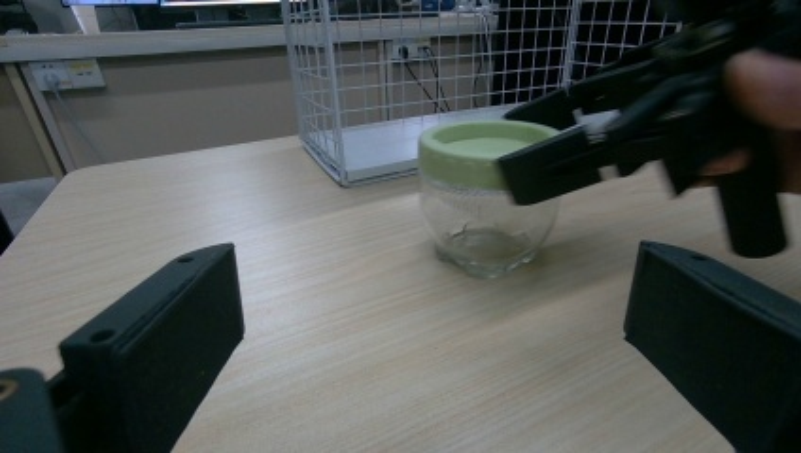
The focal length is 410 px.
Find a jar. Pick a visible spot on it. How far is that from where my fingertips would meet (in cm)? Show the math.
Where the fingertips would meet: pixel (435, 253), depth: about 11.4 cm
Jar: pixel (488, 231), depth: about 21.2 cm
Forward = object depth - fingertip depth = 21.2 - 11.4 = 9.8 cm
Right of the fingertips: about 3.6 cm
Down from the fingertips: about -0.5 cm
Total distance = sqrt(forward^2 + right^2 + down^2) = sqrt(9.8^2 + 3.6^2 + (-0.5)^2) = 10.5 cm
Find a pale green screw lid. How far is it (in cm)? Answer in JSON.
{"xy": [448, 165], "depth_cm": 20.5}
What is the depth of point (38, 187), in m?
1.268
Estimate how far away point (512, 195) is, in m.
0.172
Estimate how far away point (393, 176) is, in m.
0.378
